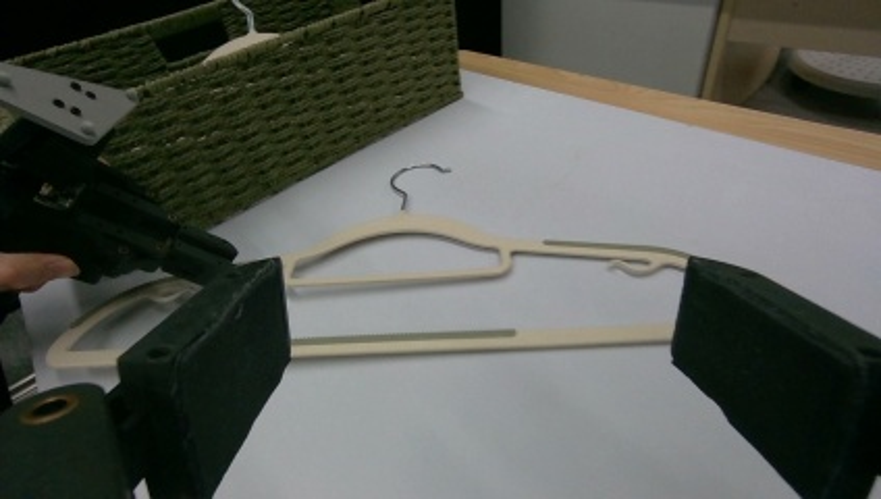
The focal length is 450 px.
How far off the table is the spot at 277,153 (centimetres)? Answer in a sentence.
Its height is 3.5 cm.
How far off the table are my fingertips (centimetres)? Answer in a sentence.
I'd estimate 12.8 cm.
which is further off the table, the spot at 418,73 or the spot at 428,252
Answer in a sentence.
The spot at 418,73 is higher.
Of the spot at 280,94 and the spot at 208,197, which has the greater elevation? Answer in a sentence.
It's the spot at 280,94.
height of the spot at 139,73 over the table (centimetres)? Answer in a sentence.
Its height is 7.4 cm.
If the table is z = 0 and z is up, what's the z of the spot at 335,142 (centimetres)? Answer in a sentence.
Its height is 1.9 cm.
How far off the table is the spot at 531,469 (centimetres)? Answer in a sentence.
Its height is 0.0 cm.
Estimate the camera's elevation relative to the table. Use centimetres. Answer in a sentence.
The camera is at 20.8 cm.
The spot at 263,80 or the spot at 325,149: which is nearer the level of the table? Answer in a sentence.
It's the spot at 325,149.
